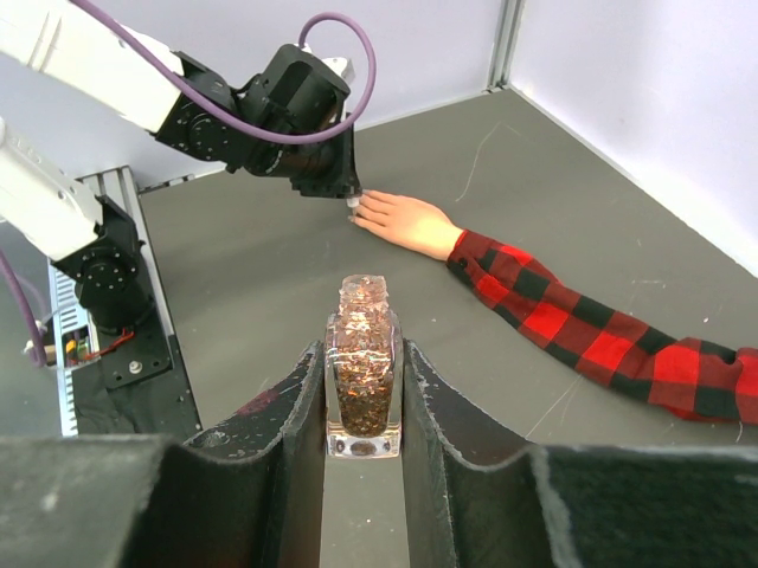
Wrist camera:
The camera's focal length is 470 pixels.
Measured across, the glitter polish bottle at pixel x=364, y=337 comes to 19 millimetres.
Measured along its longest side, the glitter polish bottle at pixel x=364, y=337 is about 50 millimetres.
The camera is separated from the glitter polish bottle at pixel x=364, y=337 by 119 millimetres.
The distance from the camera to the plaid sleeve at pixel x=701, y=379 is 449 millimetres.
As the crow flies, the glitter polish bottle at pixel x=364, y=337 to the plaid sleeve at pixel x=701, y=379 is 466 millimetres.
